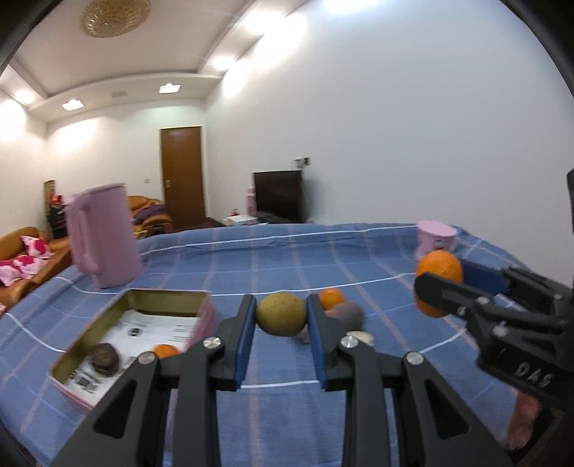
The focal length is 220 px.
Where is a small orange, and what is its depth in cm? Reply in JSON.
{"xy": [441, 263], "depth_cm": 11.6}
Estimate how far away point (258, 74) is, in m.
2.02
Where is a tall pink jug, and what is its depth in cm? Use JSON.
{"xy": [98, 218], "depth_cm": 32.5}
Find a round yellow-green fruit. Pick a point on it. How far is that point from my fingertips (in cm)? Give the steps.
Where the fingertips would meet: at (280, 302), depth ≈ 13.1 cm
Round yellow-green fruit: at (282, 313), depth ≈ 10.5 cm
Forward = object depth - fingertip depth = 10.5 - 13.1 = -2.6 cm
Right of the fingertips ≈ 0.1 cm
Down from the fingertips ≈ -0.1 cm
Total distance = √(forward² + right² + down²) = √((-2.6)² + 0.1² + (-0.1)²) = 2.6 cm
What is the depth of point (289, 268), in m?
0.44
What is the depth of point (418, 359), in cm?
6.2
